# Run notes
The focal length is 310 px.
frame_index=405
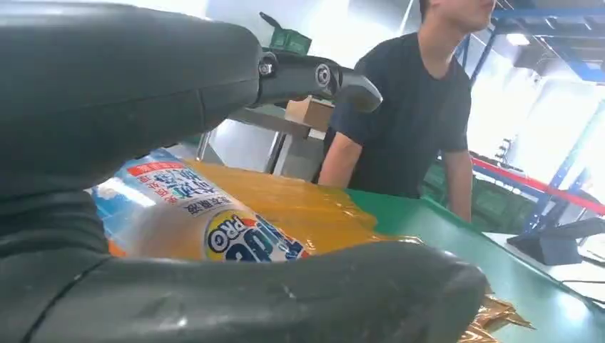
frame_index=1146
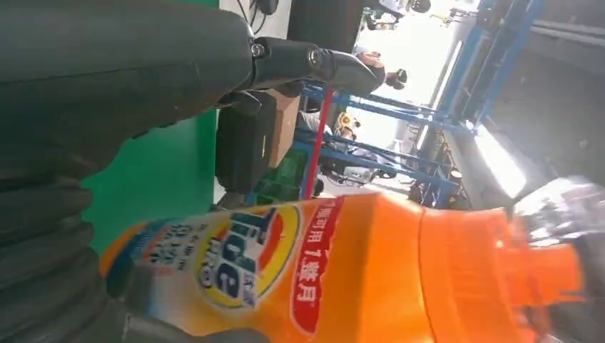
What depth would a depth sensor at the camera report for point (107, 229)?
50.0 cm
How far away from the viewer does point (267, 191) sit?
323.2 cm
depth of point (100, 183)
46.3 cm
